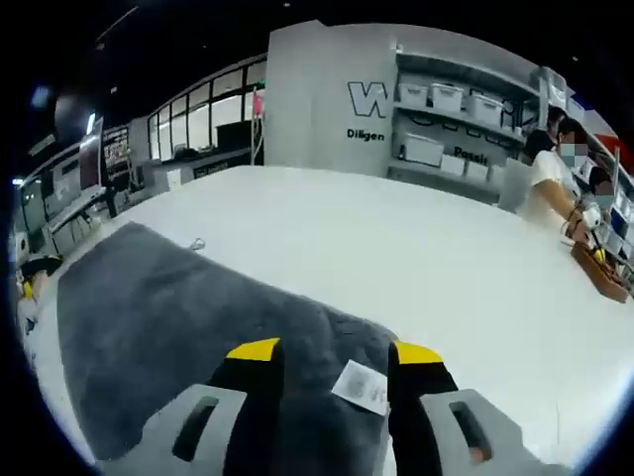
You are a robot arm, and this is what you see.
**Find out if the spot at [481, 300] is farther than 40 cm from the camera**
No.

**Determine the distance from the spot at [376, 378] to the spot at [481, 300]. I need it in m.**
Approximately 0.197 m.

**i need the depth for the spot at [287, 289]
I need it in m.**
Approximately 0.250 m.

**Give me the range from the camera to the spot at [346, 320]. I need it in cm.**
Approximately 20.4 cm.

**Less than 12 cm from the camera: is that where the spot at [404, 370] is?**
Yes.

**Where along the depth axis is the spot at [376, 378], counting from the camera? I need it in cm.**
Approximately 14.7 cm.

